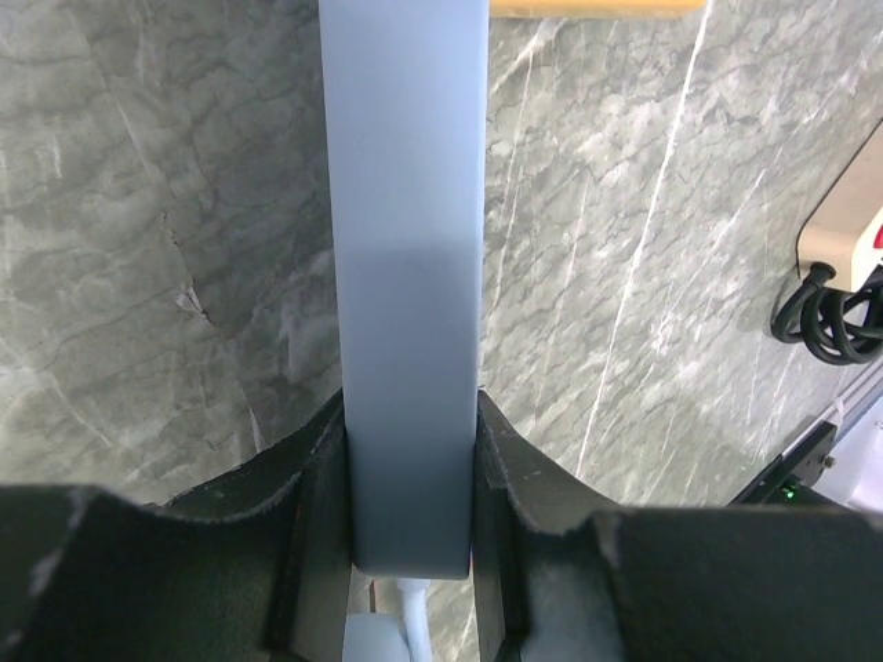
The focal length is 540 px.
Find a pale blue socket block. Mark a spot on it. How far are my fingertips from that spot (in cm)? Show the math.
Where the fingertips would meet: pixel (418, 398), depth ≈ 14.9 cm
Pale blue socket block: pixel (403, 61), depth ≈ 8.5 cm
Ahead = object depth - fingertip depth = 8.5 - 14.9 = -6.4 cm
Right of the fingertips ≈ 0.0 cm
Down from the fingertips ≈ -6.1 cm
Straight-line distance = √(ahead² + right² + down²) = √((-6.4)² + 0.0² + (-6.1)²) = 8.8 cm
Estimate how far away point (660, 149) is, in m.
0.202
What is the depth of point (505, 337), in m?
0.190
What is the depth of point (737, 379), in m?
0.329
